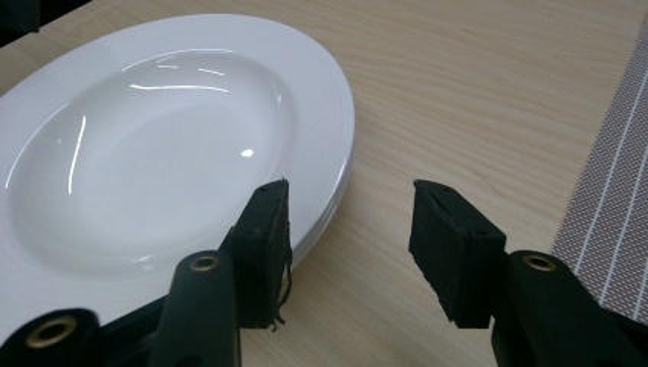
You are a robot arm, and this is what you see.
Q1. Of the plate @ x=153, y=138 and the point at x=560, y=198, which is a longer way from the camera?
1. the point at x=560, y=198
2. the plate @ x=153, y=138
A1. 2

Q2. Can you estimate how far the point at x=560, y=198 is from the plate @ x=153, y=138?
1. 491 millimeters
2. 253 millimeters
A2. 2

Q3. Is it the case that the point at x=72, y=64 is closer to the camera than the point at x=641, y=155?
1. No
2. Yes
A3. 1

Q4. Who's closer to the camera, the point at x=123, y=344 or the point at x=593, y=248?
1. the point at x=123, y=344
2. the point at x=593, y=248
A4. 1

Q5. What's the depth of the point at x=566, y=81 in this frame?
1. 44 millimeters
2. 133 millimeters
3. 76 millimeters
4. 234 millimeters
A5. 4

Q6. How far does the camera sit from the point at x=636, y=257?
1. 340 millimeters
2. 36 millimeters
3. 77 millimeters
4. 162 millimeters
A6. 4

